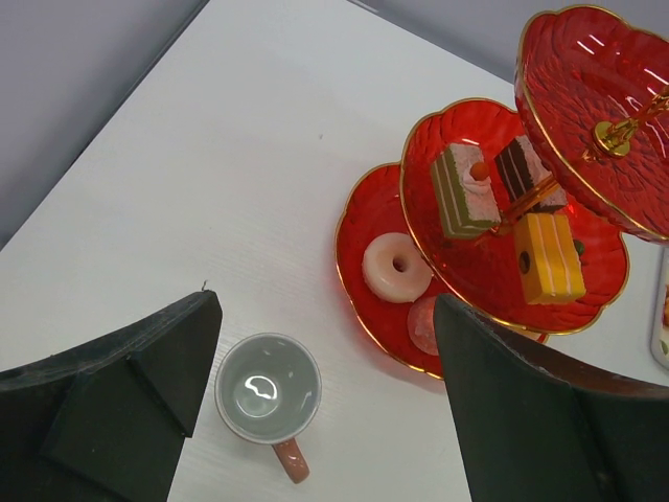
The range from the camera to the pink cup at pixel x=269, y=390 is 30.8 cm.
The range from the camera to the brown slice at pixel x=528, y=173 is 30.6 cm.
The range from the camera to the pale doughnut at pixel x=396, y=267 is 40.2 cm.
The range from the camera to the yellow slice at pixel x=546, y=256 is 29.8 cm.
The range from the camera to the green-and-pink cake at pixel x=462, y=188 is 29.4 cm.
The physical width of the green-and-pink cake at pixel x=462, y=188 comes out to 4.0 cm.
